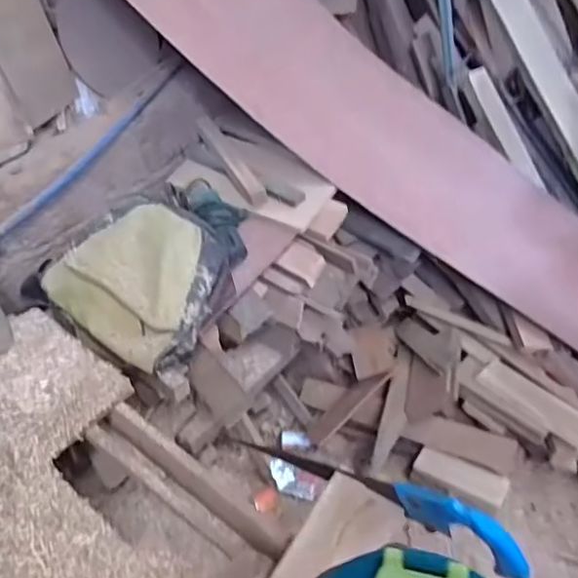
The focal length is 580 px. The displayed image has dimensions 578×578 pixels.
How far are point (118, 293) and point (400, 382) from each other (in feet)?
2.551

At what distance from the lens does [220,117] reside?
4.979ft

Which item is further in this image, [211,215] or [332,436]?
[332,436]

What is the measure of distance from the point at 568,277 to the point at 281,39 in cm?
112.7

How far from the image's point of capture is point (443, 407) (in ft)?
5.279

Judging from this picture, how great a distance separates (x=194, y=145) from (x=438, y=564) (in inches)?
60.61

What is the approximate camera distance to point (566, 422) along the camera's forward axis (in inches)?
58.22

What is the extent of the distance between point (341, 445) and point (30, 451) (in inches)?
38.32

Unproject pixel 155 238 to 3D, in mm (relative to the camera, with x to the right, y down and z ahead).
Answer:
(-282, -106, 1187)

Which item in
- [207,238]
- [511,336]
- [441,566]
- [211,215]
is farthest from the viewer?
[511,336]

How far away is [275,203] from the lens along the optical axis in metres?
1.465

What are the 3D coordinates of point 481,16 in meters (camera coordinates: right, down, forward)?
(0.656, -0.944, 2.061)

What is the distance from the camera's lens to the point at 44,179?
52.48 inches

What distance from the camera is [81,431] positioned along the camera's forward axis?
3.224 ft

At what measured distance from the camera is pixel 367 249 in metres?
1.639

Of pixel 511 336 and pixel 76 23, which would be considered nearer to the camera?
pixel 76 23

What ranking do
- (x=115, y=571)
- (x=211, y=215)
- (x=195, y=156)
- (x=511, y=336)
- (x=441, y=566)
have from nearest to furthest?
(x=441, y=566) → (x=115, y=571) → (x=211, y=215) → (x=195, y=156) → (x=511, y=336)

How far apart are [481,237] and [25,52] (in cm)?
141.2

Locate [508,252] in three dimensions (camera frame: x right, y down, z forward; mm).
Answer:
(687, -114, 1892)

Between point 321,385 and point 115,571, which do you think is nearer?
point 115,571

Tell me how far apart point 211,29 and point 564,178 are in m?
1.286

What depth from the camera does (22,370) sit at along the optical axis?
1062 mm

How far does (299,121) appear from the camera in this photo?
1.712 metres
